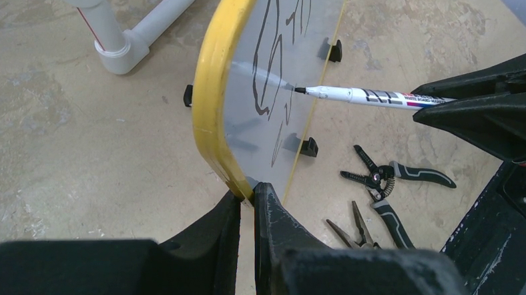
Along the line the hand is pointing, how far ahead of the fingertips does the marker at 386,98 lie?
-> 6 centimetres
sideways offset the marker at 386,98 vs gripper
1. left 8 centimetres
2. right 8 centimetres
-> 2
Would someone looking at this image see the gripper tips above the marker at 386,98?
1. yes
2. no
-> 2
